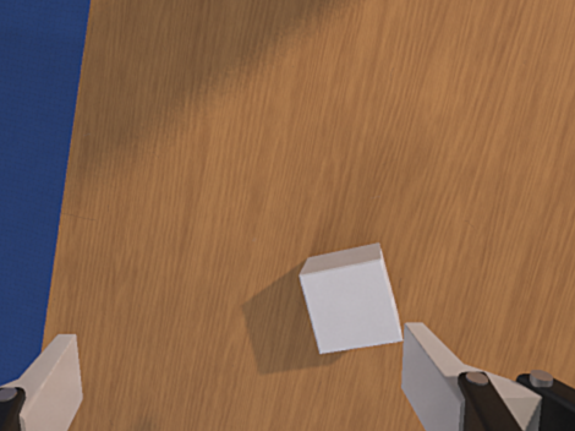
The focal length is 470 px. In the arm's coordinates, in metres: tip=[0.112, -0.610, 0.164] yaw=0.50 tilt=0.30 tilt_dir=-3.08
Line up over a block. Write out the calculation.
Block: at (350, 299)
Going straight down, the gripper lands at: (303, 254)
Error right in the picture ≈ 0.030 m
Error up in the picture ≈ -0.013 m
Picture right, in the arm's axes = (cos(yaw), sin(yaw)) = (cos(0.50), sin(0.50)) = (0.878, 0.479)
Picture up, in the arm's axes = (-sin(yaw), cos(yaw)) = (-0.479, 0.878)
Move = error right · picture right + error up · picture up = 0.030 · (0.878, 0.479) + (-0.013) · (-0.479, 0.878) = (0.033, 0.003) m
Target = tip + move = (0.112, -0.610) + (0.033, 0.003) = (0.145, -0.607) m
Distance to move = √(0.033² + 0.003²) = 0.033 m
Lined up before the move (within 0.02 m)? 0.033 ≥ 0.02, so no
